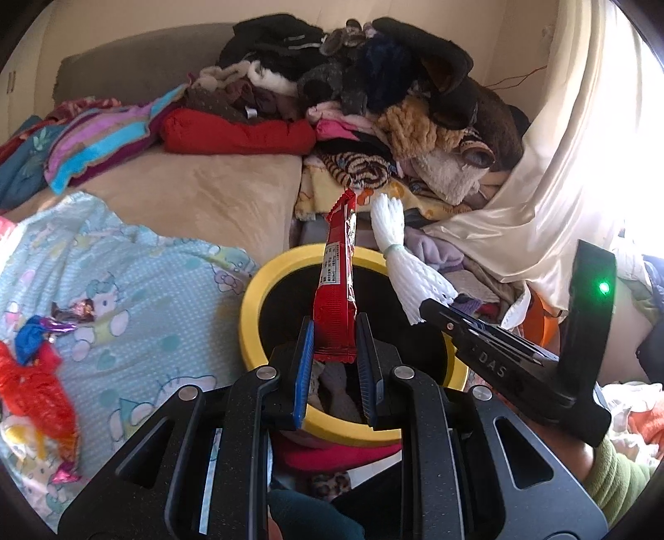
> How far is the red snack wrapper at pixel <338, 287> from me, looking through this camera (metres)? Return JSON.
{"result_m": 0.127}
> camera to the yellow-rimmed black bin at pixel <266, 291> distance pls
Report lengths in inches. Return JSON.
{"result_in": 11.2}
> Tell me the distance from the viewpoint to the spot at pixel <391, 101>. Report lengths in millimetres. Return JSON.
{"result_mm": 682}
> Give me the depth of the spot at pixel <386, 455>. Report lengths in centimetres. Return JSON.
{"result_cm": 36.8}
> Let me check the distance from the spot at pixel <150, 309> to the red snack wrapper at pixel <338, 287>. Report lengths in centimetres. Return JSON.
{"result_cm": 23.8}
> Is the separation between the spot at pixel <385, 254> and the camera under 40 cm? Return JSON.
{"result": true}
